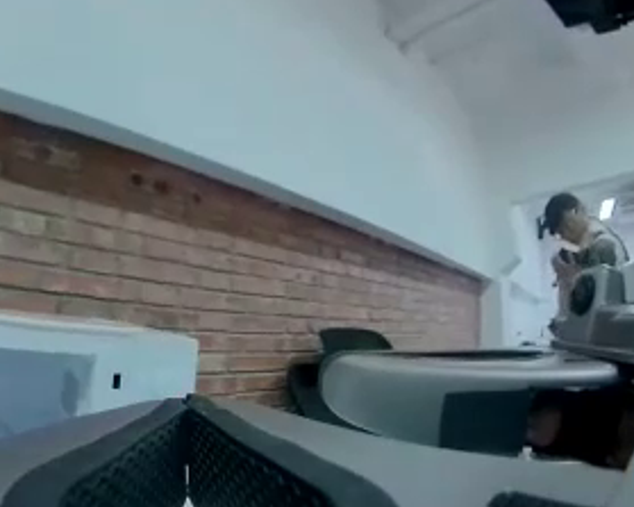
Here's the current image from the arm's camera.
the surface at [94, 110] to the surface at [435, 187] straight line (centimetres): 202
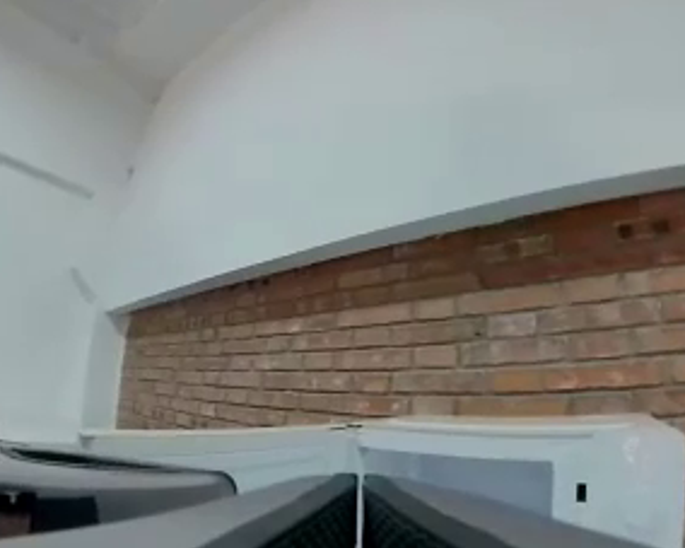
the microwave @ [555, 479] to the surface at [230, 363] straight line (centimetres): 118
